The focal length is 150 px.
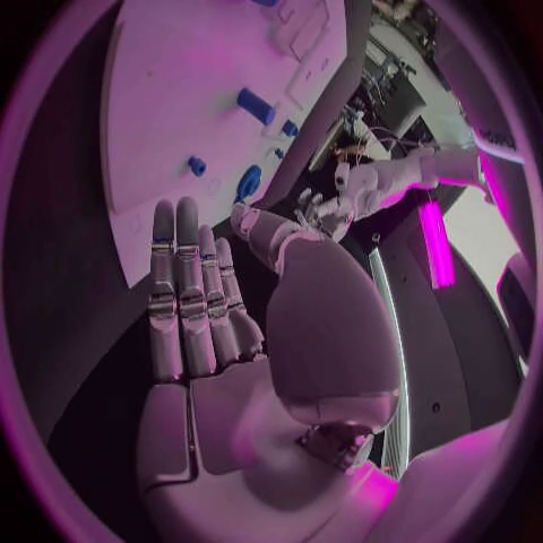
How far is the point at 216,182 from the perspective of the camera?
0.199 m

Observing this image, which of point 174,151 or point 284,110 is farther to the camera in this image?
point 284,110

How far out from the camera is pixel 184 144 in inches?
4.20

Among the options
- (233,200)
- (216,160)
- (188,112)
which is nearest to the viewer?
(188,112)

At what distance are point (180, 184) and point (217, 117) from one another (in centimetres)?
6.8

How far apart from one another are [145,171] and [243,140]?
138 millimetres

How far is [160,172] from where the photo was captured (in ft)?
0.339

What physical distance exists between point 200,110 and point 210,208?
14.8cm

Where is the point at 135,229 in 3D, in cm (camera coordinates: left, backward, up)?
(13.2, -11.4, 3.2)

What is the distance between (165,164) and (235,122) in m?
0.090

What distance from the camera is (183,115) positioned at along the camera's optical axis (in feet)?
0.286

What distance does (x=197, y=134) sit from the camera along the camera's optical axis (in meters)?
0.110

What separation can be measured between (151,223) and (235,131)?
0.427 feet

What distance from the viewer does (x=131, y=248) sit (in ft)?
0.405

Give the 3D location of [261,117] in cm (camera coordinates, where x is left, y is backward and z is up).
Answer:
(0.6, -11.5, 11.5)

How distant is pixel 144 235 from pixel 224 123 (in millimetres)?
129

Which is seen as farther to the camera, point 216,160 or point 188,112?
point 216,160

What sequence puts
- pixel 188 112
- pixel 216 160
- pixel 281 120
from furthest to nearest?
pixel 281 120 → pixel 216 160 → pixel 188 112

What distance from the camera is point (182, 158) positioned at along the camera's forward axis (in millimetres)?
116

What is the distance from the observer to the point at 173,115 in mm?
80

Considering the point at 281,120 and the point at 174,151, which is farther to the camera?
the point at 281,120

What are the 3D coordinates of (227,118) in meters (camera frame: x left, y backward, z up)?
(0.042, -0.127, 0.128)

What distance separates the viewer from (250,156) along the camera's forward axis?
22.9cm
